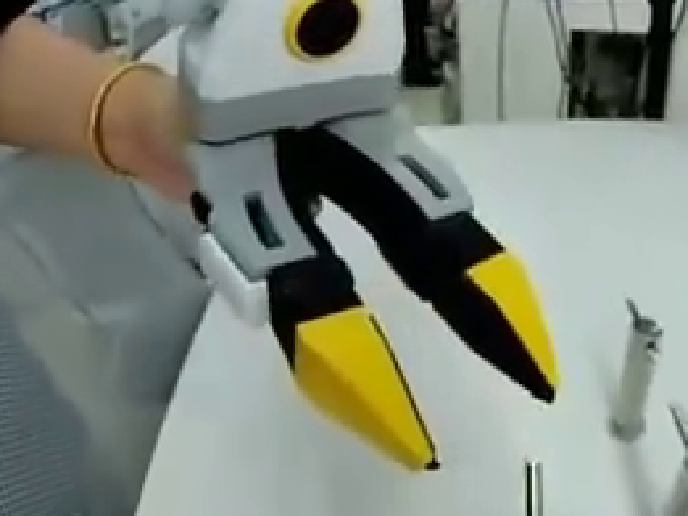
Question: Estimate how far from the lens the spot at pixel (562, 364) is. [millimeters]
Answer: Somewhere near 270 mm.

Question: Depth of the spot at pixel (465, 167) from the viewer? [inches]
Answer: That's 19.7 in.

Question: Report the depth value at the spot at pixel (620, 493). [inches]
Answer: I'd say 7.8 in.

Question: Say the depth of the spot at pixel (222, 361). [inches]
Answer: 13.0 in, roughly.

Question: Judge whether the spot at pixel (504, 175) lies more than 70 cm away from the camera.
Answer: no

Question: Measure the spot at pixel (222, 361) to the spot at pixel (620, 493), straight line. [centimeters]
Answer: It comes to 23.4 cm.

